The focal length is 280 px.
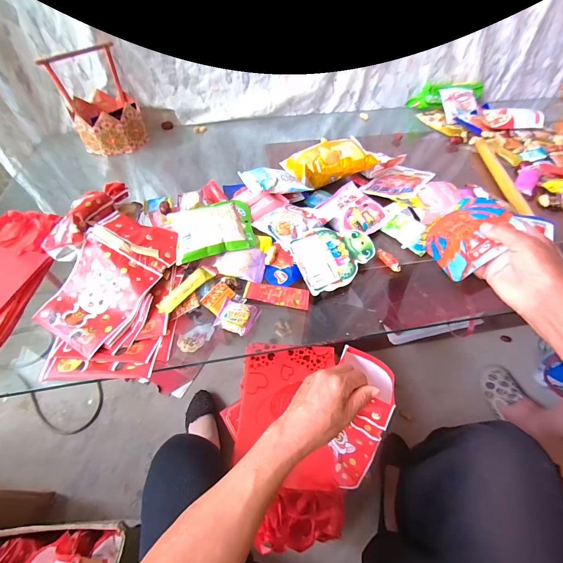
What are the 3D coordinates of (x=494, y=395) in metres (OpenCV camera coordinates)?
(0.598, 0.320, 0.793)

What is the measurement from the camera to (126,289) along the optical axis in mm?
449

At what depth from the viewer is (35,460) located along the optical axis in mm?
753

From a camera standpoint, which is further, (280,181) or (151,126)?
(151,126)

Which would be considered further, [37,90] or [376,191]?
[37,90]

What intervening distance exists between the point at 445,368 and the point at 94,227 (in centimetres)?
104.4

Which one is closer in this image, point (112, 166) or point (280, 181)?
point (280, 181)

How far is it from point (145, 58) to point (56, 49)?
0.688ft

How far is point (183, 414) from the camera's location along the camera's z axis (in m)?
0.812

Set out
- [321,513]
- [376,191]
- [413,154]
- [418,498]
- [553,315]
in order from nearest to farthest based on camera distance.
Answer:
[553,315]
[418,498]
[321,513]
[376,191]
[413,154]

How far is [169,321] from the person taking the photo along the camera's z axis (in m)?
0.440

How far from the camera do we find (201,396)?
804 mm

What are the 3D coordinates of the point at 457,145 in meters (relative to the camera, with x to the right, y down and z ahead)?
(0.502, -0.387, 0.804)

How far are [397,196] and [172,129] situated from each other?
707mm

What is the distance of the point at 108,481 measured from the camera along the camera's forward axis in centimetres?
72.2

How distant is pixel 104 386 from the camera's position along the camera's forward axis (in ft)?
2.707

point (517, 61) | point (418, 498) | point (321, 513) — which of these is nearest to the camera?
point (418, 498)

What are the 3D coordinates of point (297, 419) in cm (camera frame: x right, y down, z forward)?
(1.9, 16.3, 33.4)

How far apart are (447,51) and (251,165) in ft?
2.261

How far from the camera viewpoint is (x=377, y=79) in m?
0.874

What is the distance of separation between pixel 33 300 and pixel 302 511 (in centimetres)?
56.8

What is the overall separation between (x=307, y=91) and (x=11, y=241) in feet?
2.766

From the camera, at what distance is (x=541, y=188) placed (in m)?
0.656
